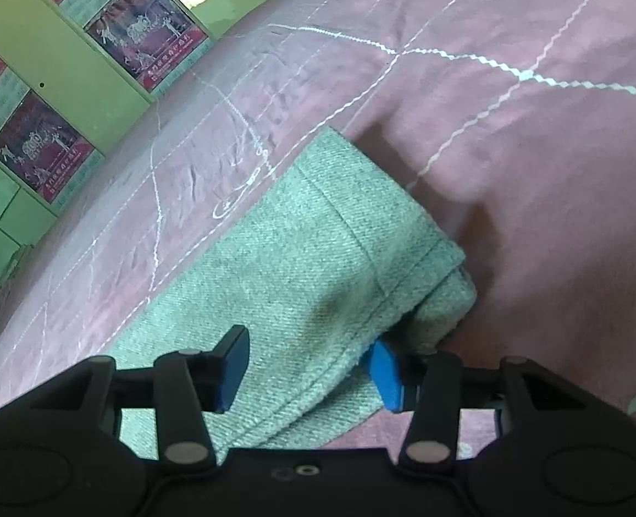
Find the pink bedspread and give the pixel. (567,129)
How far off is pixel (391,9) from whoever took this picture? (Unit: centimetres) Use a full sentence. Pixel (391,9) lies at roughly 38.3 centimeters from the camera.
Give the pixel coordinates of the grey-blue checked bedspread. This photo doesn't show any grey-blue checked bedspread.
